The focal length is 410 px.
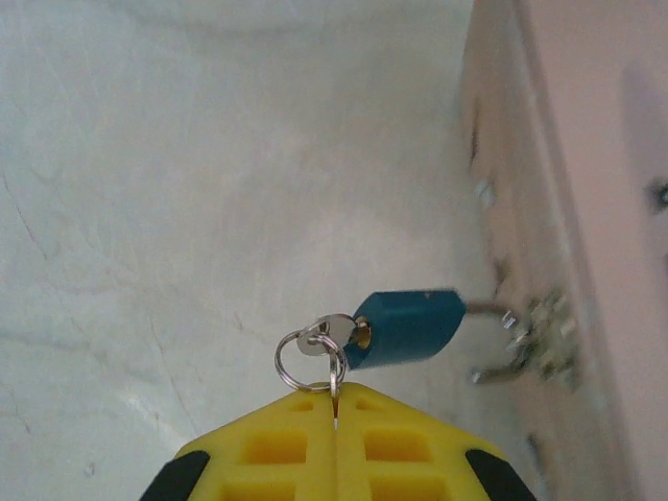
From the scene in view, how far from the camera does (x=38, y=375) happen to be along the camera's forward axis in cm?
19.8

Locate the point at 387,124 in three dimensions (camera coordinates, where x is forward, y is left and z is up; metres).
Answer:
(0.191, -0.027, 0.059)

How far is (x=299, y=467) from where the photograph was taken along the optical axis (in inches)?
2.38

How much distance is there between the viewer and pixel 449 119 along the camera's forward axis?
0.186 metres

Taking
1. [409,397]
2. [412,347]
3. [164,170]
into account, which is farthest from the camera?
[164,170]

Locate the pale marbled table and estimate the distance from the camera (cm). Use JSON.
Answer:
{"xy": [157, 157], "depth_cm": 21.1}

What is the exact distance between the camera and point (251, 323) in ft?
0.603

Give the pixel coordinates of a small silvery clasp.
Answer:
[543, 339]

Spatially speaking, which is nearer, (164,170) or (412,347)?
(412,347)

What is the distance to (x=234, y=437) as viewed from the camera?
6.8cm

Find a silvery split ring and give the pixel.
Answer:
[303, 362]

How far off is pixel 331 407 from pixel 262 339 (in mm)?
107

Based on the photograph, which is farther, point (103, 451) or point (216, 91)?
point (216, 91)

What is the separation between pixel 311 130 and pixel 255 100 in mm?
35

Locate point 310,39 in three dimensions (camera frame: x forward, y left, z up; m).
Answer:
(0.209, 0.010, 0.109)

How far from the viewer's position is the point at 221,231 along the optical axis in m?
0.196

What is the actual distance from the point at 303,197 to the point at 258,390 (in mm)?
89

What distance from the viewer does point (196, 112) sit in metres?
0.212

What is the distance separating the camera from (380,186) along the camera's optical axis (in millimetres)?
186

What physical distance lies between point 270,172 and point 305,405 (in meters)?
0.137
